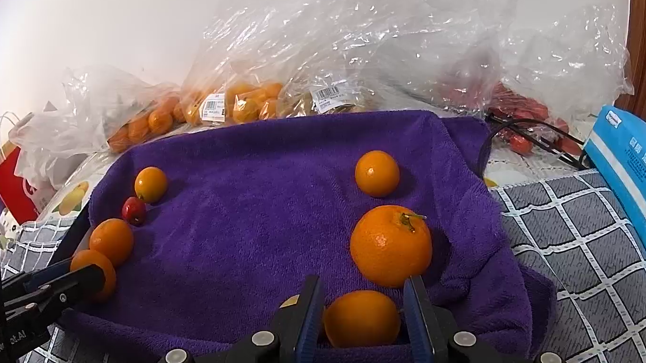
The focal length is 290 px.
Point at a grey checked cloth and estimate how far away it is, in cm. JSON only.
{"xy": [569, 232], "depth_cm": 17.5}
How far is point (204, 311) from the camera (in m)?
0.15
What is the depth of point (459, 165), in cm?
18.4
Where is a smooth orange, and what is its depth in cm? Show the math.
Location: (390, 241)
Edge pixels: (357, 266), (424, 222)
Size in the image = sqrt((424 - 357)^2 + (266 - 222)^2) = 80 px
Physical size: about 4.1 cm
Depth = focal length * physical size / size in the image = 290 * 4.1 / 80 = 14.9 cm
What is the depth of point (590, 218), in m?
0.17
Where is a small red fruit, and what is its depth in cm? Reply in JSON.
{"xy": [133, 210], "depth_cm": 19.4}
